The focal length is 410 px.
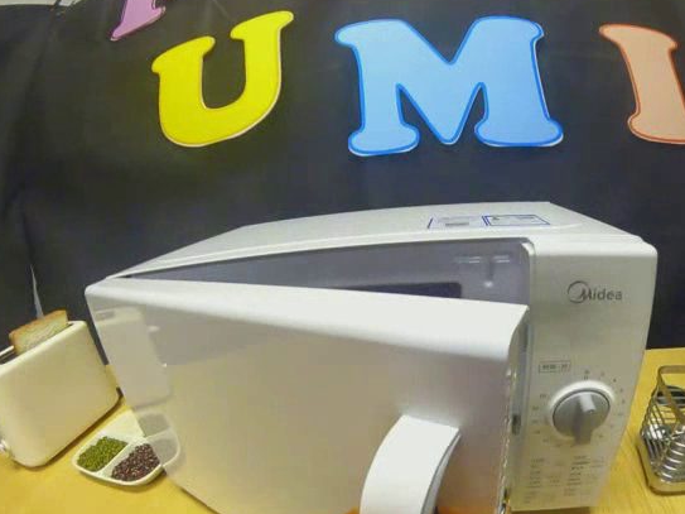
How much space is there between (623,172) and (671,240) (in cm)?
15.4

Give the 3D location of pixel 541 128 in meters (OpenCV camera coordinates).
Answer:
(0.306, -0.260, 0.594)

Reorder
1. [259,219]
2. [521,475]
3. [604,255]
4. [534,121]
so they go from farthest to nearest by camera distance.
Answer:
[259,219] > [534,121] > [521,475] > [604,255]

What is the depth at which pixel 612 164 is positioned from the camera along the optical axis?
1.867 ft

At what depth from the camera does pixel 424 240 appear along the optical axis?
0.690ft

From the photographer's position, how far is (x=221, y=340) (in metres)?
0.170

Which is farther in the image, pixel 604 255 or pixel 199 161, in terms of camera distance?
pixel 199 161

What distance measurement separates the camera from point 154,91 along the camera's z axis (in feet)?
2.476

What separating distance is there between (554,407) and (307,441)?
15.1cm

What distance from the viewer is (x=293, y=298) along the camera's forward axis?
0.155 m

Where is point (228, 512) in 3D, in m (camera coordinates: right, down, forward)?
(-0.099, 0.218, 0.256)

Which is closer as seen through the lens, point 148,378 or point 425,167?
point 148,378

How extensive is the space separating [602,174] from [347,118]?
431mm

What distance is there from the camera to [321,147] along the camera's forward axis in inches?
27.29

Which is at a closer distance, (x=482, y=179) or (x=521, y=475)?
(x=521, y=475)

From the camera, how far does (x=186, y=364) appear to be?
201 mm

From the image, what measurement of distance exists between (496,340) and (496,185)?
0.591 m

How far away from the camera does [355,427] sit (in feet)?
0.438

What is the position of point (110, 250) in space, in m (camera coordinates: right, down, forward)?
(-0.510, -0.047, 0.815)

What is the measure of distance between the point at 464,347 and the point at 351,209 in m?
0.605

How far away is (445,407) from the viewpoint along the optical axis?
110 millimetres

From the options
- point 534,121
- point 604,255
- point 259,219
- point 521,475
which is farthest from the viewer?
point 259,219

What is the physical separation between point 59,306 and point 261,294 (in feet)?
3.205
